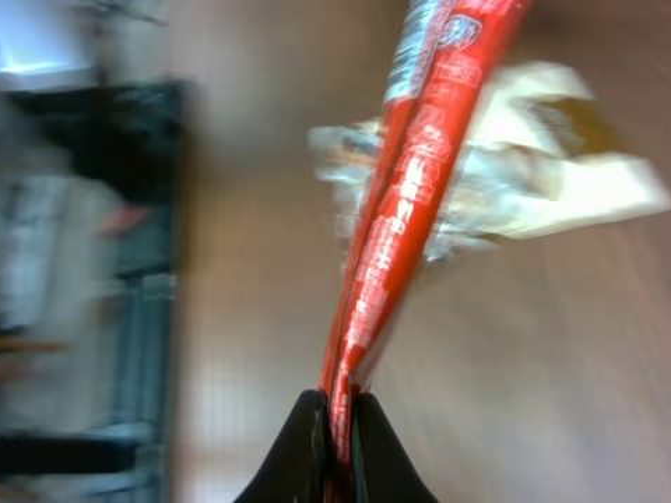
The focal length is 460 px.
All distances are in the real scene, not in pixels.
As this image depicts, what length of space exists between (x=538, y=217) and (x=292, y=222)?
0.205 metres

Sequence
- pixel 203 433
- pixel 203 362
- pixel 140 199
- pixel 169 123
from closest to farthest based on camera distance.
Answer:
pixel 203 433, pixel 203 362, pixel 140 199, pixel 169 123

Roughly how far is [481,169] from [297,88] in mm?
223

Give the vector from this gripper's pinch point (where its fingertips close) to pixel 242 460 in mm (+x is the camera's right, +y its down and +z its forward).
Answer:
(-69, 118, 236)

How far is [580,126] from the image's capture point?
0.367 meters

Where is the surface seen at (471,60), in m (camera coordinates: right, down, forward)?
(0.025, -0.034, 0.081)

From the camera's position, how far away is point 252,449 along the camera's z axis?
1.090ft

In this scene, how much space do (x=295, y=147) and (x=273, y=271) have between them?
0.133 metres

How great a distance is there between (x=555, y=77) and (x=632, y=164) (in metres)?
0.107

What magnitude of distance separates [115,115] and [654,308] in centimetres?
41.8

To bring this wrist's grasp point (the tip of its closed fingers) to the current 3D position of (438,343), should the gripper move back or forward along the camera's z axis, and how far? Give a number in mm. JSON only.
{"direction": "forward", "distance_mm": 232}

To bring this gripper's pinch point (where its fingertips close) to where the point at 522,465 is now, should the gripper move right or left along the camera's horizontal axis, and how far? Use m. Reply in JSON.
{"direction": "right", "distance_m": 0.115}

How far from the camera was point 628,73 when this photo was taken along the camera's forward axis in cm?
37.7

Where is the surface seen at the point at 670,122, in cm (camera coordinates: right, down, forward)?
(26.3, -10.2, 34.8)

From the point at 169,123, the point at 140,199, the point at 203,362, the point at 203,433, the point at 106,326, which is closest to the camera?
the point at 203,433

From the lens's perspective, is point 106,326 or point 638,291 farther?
point 106,326

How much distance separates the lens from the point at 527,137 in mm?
376

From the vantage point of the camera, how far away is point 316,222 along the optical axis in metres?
0.401

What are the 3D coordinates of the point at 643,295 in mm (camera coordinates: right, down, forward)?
(208, 30, 300)

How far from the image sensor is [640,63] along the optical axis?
37.8cm

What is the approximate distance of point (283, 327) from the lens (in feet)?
1.205

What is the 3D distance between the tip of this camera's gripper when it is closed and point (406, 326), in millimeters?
249

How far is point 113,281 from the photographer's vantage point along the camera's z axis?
422mm

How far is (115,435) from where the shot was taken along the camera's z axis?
1.146 ft

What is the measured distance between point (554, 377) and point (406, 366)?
9.8 centimetres
